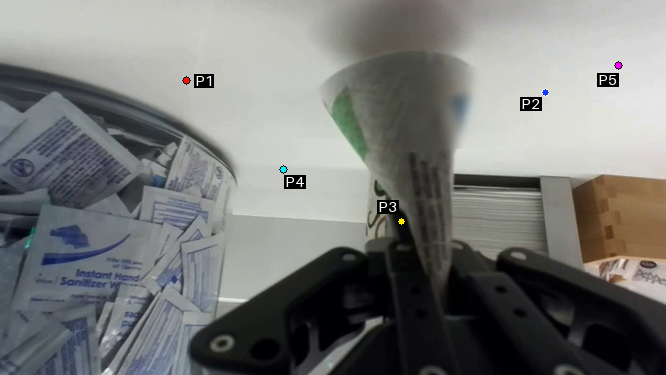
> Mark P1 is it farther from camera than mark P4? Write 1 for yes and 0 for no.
0
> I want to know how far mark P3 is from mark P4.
Approx. 18.2 cm
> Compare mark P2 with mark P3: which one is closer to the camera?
Mark P3
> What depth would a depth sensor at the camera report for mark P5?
Approx. 17.0 cm
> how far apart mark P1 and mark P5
Approx. 20.9 cm
